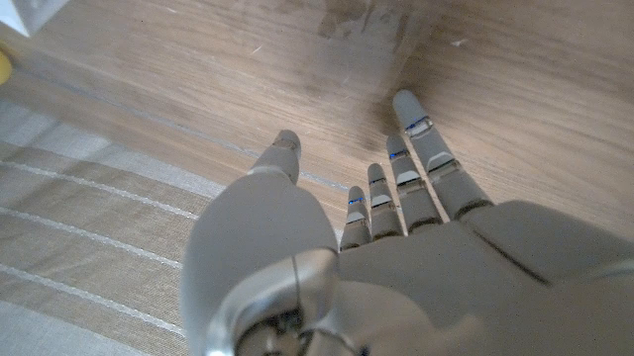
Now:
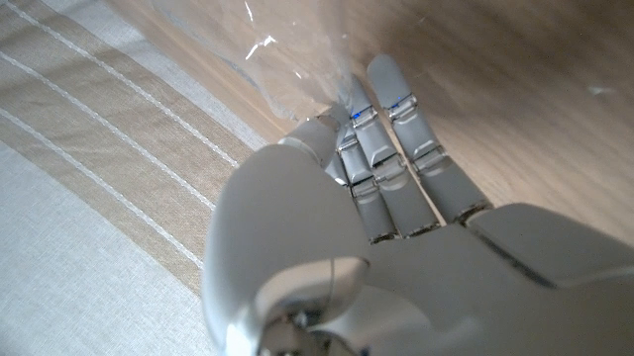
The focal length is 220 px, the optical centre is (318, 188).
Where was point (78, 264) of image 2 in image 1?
out of view
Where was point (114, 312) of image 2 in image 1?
out of view
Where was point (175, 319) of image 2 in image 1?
out of view
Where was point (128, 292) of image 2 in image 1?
out of view
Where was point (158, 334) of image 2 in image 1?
out of view
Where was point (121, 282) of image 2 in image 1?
out of view
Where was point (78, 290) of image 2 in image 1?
out of view
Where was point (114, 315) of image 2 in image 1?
out of view
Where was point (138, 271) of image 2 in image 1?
out of view
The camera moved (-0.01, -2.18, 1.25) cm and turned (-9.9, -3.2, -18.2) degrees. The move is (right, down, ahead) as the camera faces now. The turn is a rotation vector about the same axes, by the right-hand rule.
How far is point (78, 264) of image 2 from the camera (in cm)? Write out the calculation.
In image 1: out of view, so can't triangulate
Depth ≈ 46.9 cm
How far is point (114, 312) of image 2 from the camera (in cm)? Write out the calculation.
In image 1: out of view, so can't triangulate
Depth ≈ 46.4 cm
